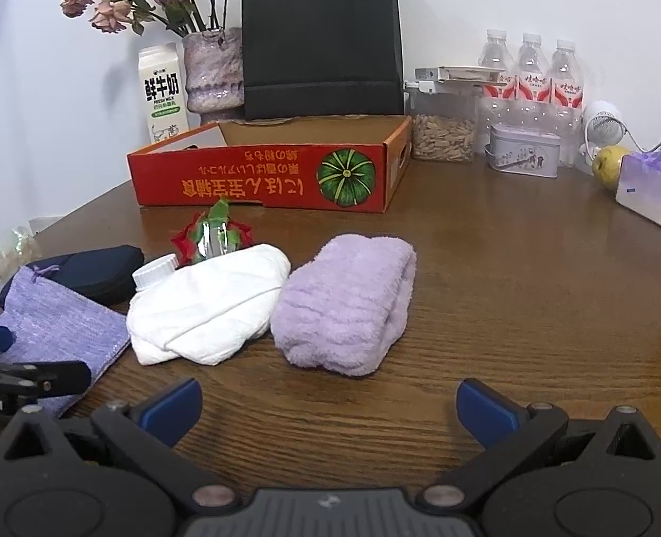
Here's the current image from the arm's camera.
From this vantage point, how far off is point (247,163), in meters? Depth: 0.400 meters.
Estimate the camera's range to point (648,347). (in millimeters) It's 189 millimeters away.
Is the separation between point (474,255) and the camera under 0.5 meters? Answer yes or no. yes
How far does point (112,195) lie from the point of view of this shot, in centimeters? The depth is 55.5 centimeters.
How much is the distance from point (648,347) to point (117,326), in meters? 0.349 meters
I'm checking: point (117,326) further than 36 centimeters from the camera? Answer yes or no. no
